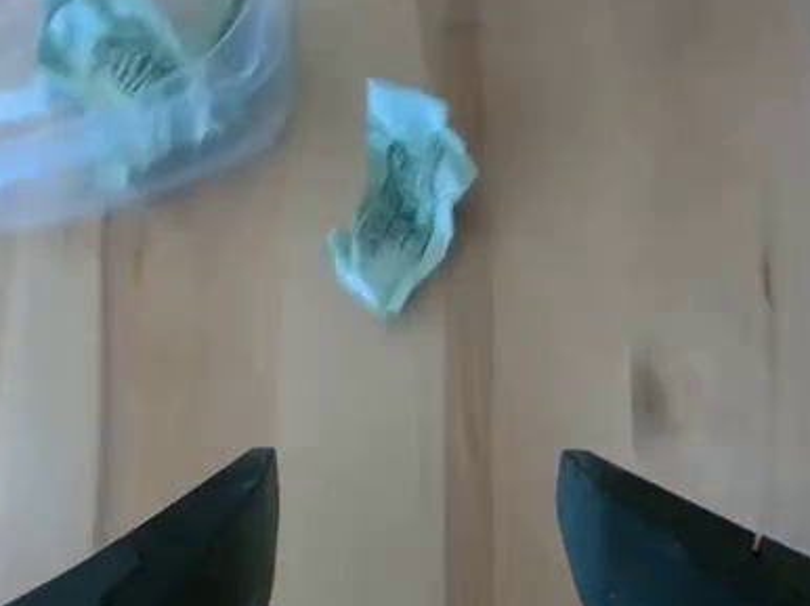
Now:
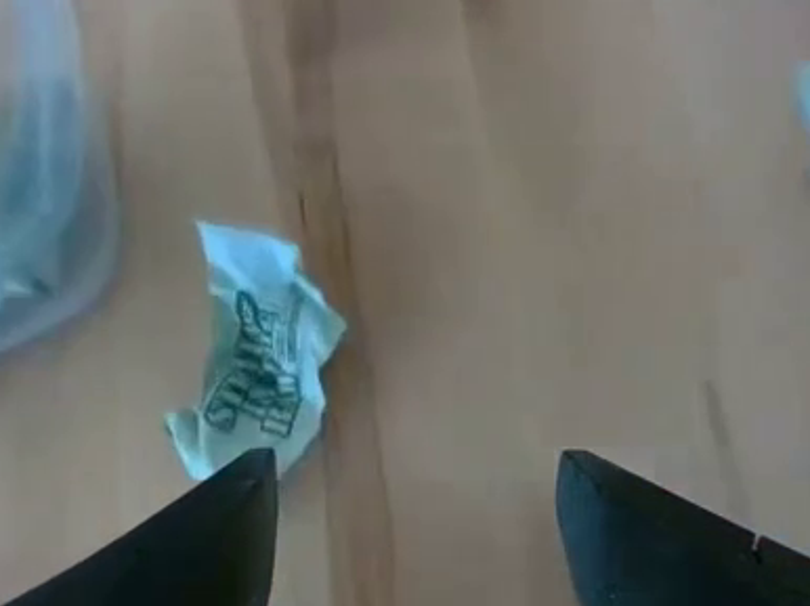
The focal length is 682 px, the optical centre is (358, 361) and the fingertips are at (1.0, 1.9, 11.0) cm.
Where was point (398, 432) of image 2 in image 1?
[508, 264]
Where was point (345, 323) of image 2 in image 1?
[476, 171]
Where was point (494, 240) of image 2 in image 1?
[605, 111]
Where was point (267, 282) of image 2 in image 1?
[417, 133]
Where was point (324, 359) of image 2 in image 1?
[456, 199]
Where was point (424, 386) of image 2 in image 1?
[533, 227]
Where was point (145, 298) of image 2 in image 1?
[318, 139]
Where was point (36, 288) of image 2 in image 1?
[230, 126]
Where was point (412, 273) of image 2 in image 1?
[533, 135]
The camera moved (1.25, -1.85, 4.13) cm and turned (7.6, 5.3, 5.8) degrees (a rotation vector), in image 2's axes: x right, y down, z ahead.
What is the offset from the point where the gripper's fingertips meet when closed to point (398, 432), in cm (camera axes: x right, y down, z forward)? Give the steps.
Match in image 1: (508, 264)
Lens distortion: small
With the camera's turn undone = (508, 264) rotated by (-7.6, -5.3, -5.8) degrees = (436, 345)
Shift in y = 345 − 432 = -87 px
Pixels from centre = 345 − 361 = -16 px
Depth = (focal length × move down − pixels from centre × move ahead) / shift = (682 × (-1.85) − (-16) × 4.13) / (-87) = (-1261.7 − (-66.08)) / (-87) = -1195.62 / (-87) = 13.7 cm
Right of the camera = (x − centre x) × depth / focal length = (398 − 358) × 13.7 / 682 = 0.8 cm
Down from the camera = (y − centre y) × depth / focal length = (432 − 361) × 13.7 / 682 = 1.4 cm
From the fingertips = (right, down, depth) − fingertips = (0.8, 1.4, 13.7) − (1.0, 1.9, 11.0) = (-0.2, -0.5, 2.7) cm
Between the fingers? no
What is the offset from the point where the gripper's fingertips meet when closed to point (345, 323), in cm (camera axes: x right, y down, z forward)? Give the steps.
Match in image 1: (476, 171)
Lens distortion: small
With the camera's turn undone = (476, 171) rotated by (-7.6, -5.3, -5.8) degrees = (395, 260)
Shift in y = 260 − 323 = -63 px
Pixels from centre = 260 − 361 = -101 px
Depth = (focal length × move down − pixels from centre × move ahead) / shift = (682 × (-1.85) − (-101) × 4.13) / (-63) = (-1261.7 − (-417.13)) / (-63) = -844.57 / (-63) = 13.4 cm
Right of the camera = (x − centre x) × depth / focal length = (345 − 358) × 13.4 / 682 = -0.3 cm
Down from the camera = (y − centre y) × depth / focal length = (323 − 361) × 13.4 / 682 = -0.7 cm
From the fingertips = (right, down, depth) − fingertips = (-0.3, -0.7, 13.4) − (1.0, 1.9, 11.0) = (-1.3, -2.6, 2.4) cm
Between the fingers? no
